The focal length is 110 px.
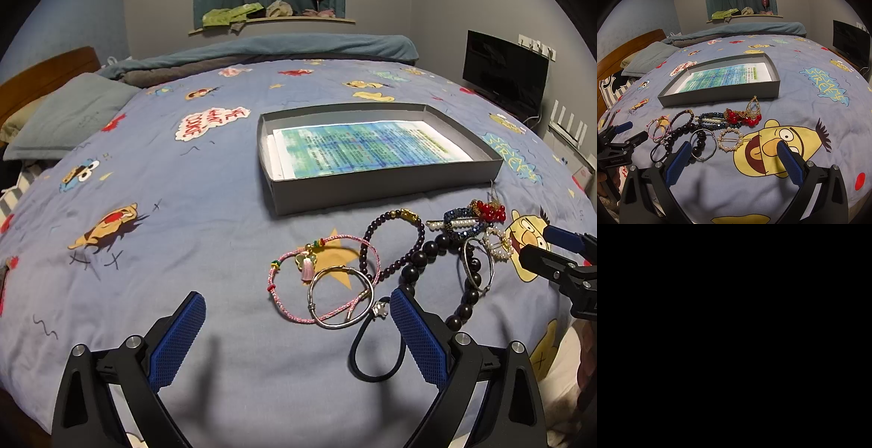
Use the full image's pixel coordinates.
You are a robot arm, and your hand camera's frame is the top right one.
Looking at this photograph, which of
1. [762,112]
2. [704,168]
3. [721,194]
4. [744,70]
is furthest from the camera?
[744,70]

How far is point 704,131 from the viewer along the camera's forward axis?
0.559ft

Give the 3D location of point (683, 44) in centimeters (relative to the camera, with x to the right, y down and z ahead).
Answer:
(-61.6, -85.6, 101.6)

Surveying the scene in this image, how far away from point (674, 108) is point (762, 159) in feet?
0.740

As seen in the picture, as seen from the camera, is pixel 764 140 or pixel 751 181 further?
pixel 764 140

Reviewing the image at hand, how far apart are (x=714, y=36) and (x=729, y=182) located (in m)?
1.301

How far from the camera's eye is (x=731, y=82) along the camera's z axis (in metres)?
0.261

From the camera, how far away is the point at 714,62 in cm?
33.6

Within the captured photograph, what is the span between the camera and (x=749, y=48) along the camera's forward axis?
18.94 inches

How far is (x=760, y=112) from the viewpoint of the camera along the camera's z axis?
6.68 inches

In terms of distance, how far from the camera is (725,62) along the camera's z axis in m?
0.333

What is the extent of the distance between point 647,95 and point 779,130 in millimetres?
526

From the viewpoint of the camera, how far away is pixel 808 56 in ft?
1.091

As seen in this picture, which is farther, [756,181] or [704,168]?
[704,168]

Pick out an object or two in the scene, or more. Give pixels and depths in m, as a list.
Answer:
- printed sheet [720, 77]: 0.297 m
- round pearl-studded hair clip [730, 140]: 0.156 m

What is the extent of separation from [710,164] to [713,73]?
0.280m

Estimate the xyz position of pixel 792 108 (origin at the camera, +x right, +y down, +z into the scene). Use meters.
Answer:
(0.099, -0.007, 0.158)

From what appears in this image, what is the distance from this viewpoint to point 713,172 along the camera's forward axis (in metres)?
0.132
